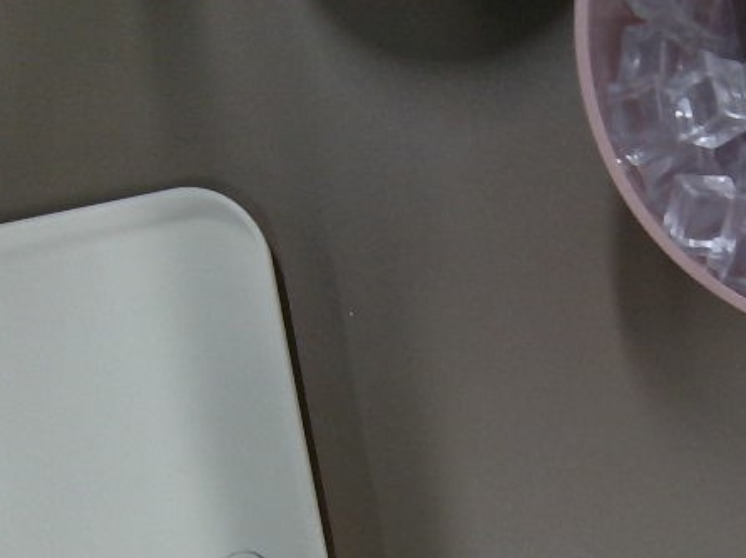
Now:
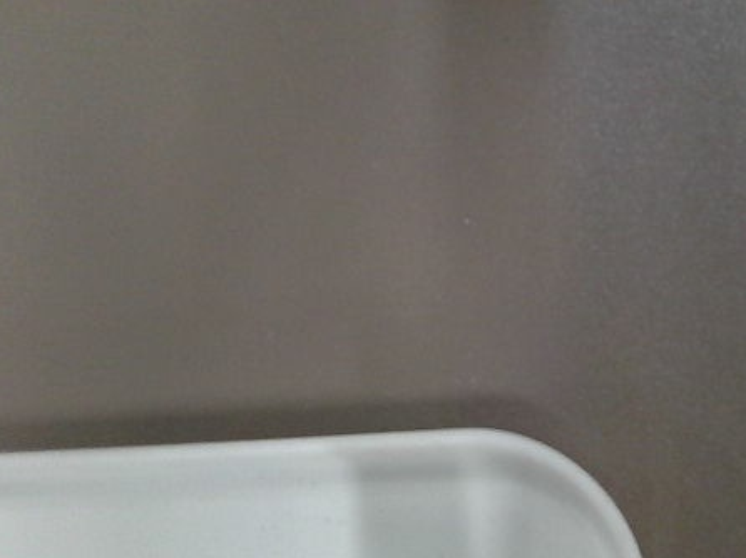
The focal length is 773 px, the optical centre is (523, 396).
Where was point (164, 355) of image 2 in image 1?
[11, 184]
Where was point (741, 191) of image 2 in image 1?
[294, 65]
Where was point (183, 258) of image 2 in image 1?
[13, 129]
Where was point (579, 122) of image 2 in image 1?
[214, 37]
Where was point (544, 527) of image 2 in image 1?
[225, 239]
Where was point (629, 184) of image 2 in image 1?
[242, 66]
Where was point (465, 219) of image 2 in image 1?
[164, 92]
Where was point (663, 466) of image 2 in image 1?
[277, 201]
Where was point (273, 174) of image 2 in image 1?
[57, 78]
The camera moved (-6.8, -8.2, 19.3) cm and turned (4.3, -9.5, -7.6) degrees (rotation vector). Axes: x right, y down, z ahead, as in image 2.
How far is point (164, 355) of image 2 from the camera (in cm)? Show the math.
In image 1: (11, 184)
Lens distortion: small
Corrected for the turn = (11, 184) rotated by (-4.3, 9.5, 7.6) degrees = (210, 209)
Shift in y = 209 − 355 = -146 px
Pixels from centre = 209 − 396 = -187 px
Depth = (focal length × move down − pixels from centre × move ahead) ÷ shift = (773 × (-8.2) − (-187) × 19.3) ÷ (-146) = (-6338.6 − (-3609.1)) ÷ (-146) = -2729.5 ÷ (-146) = 18.7 cm
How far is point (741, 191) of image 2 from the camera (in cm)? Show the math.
In image 1: (294, 65)
Lens distortion: small
Corrected for the turn = (294, 65) rotated by (-4.3, 9.5, 7.6) degrees = (471, 123)
Shift in x = 471 − 741 = -270 px
Pixels from centre = 471 − 523 = -52 px
Depth = (focal length × move right − pixels from centre × move ahead) ÷ shift = (773 × (-6.8) − (-52) × 19.3) ÷ (-270) = (-5256.4 − (-1003.6)) ÷ (-270) = -4252.8 ÷ (-270) = 15.8 cm
